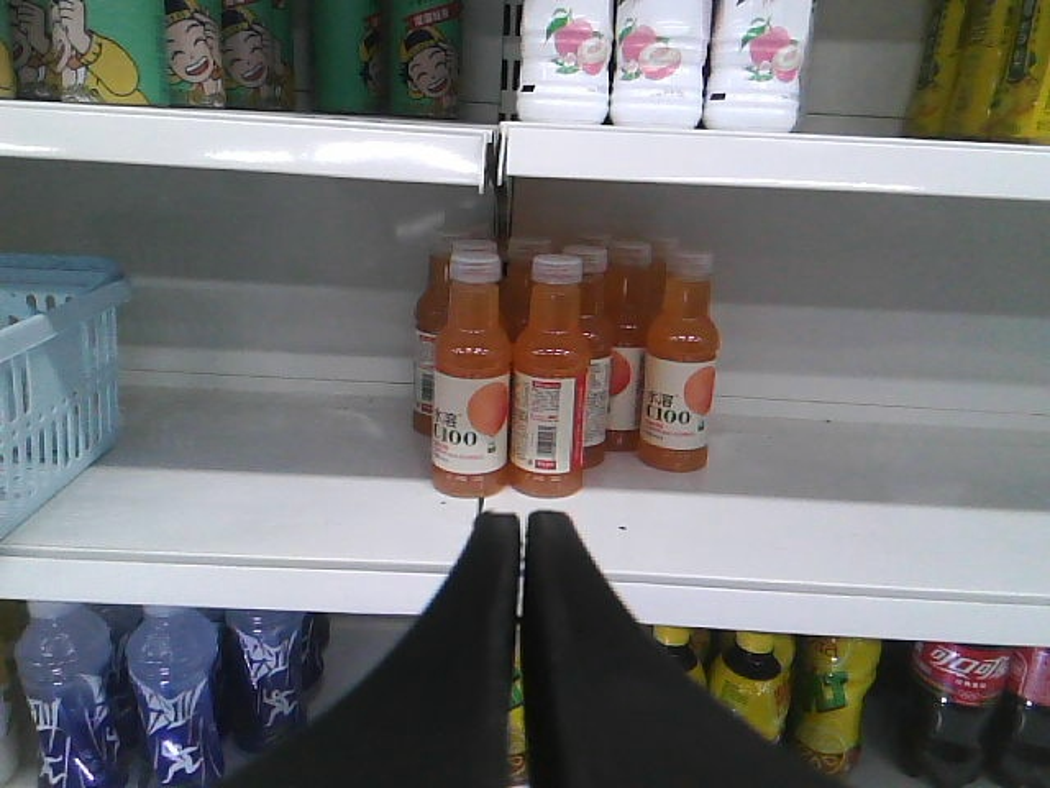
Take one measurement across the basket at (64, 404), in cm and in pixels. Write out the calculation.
True size ≈ 19.9 cm
Edge pixels: (64, 256), (64, 485)
Size in the image = 485 - 256 = 229 px
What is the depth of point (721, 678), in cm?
67.8
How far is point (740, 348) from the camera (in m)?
0.88
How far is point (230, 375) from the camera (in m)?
0.88
